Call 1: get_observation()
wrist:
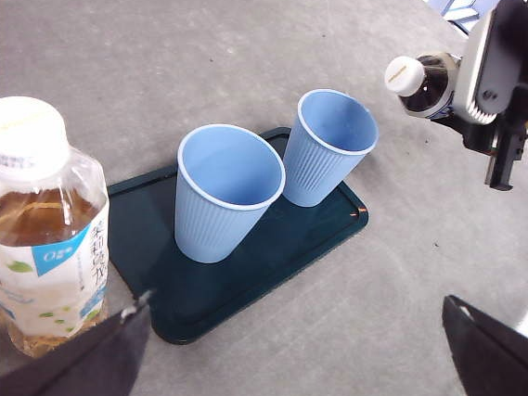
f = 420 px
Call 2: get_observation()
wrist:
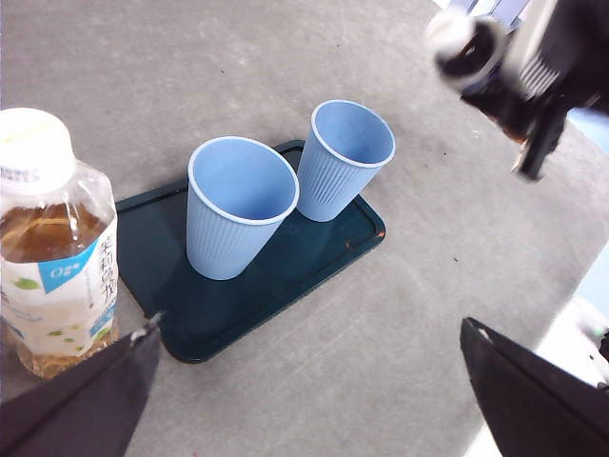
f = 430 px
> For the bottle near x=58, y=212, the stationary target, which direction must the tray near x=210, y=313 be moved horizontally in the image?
left
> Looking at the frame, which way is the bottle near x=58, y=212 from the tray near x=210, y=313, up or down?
up
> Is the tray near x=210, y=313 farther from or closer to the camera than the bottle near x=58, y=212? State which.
farther
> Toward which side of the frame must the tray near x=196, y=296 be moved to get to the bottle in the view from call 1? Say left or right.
right
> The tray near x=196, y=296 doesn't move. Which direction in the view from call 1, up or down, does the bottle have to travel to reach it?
down
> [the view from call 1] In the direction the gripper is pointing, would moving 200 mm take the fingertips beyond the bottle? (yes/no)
no
